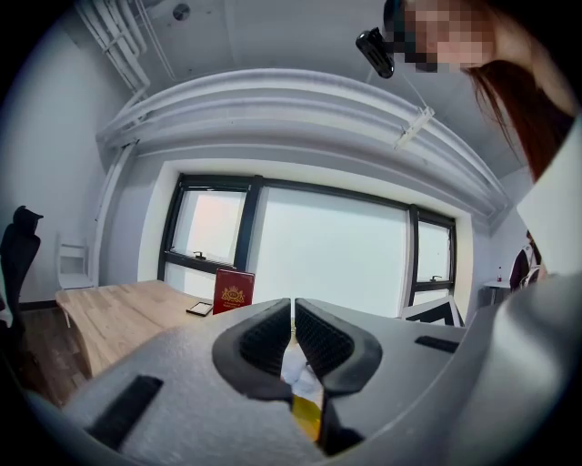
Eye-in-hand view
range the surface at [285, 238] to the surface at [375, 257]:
0.9 meters.
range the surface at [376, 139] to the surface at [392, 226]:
0.9 meters.
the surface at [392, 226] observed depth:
1.2 meters.
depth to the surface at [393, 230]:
1.2 meters.
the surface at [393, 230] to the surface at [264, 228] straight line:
1.3 meters.
